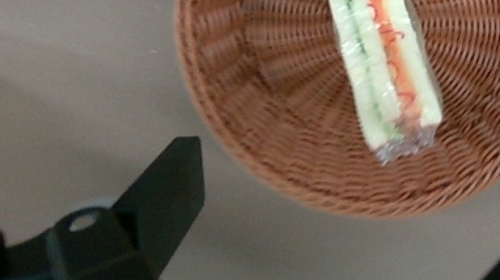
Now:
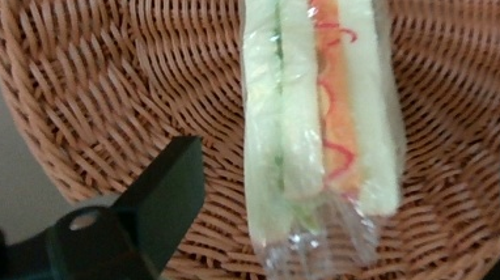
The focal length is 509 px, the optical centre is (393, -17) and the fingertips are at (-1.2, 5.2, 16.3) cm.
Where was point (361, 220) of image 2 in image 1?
[424, 127]
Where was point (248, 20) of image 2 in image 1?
[341, 36]
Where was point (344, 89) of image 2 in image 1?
[402, 63]
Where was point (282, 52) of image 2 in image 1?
[364, 50]
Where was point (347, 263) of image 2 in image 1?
[419, 146]
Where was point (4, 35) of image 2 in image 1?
[193, 70]
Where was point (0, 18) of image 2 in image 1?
[190, 60]
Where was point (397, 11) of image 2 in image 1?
[423, 17]
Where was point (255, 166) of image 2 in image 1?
[364, 109]
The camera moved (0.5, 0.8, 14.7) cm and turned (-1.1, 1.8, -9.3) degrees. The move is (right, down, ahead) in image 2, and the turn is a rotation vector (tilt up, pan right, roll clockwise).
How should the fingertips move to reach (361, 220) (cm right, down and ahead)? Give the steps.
Same point in image 1: (424, 127)
Lens distortion: small
Without the rotation = (424, 127) rotated by (1.1, -1.8, 9.3) degrees = (385, 118)
Parallax in y = 118 - 220 = -102 px
Pixels from centre = 118 - (-17) = 135 px
Depth = (focal length * move down - pixels from centre * move ahead) / parallax = (509 * 0.8 - 135 * 14.7) / (-102) = (407.2 - 1984.5) / (-102) = -1577.3 / (-102) = 15.5 cm
Right of the camera = (x - centre x) * depth / focal length = (361 - 393) * 15.5 / 509 = -1.0 cm
Down from the camera = (y - centre y) * depth / focal length = (220 - (-17)) * 15.5 / 509 = 7.2 cm
Offset = (right, down, depth) - fingertips = (-1.0, 7.2, 15.5) - (-1.2, 5.2, 16.3) = (0.2, 2.0, -0.8) cm
Would the fingertips close on that exact spot? no
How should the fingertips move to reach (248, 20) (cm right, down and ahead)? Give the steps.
Same point in image 1: (341, 36)
Lens distortion: small
Without the rotation = (341, 36) rotated by (1.1, -1.8, 9.3) degrees = (318, 16)
Parallax in x = 318 - 248 = 70 px
Pixels from centre = 318 - 393 = -75 px
Depth = (focal length * move right - pixels from centre * move ahead) / parallax = (509 * 0.5 - (-75) * 14.7) / 70 = (254.5 - (-1102.5)) / 70 = 1357 / 70 = 19.4 cm
Right of the camera = (x - centre x) * depth / focal length = (248 - 393) * 19.4 / 509 = -5.5 cm
Down from the camera = (y - centre y) * depth / focal length = (20 - (-17)) * 19.4 / 509 = 1.4 cm
Offset = (right, down, depth) - fingertips = (-5.5, 1.4, 19.4) - (-1.2, 5.2, 16.3) = (-4.3, -3.8, 3.1) cm
Would the fingertips close on that exact spot? no
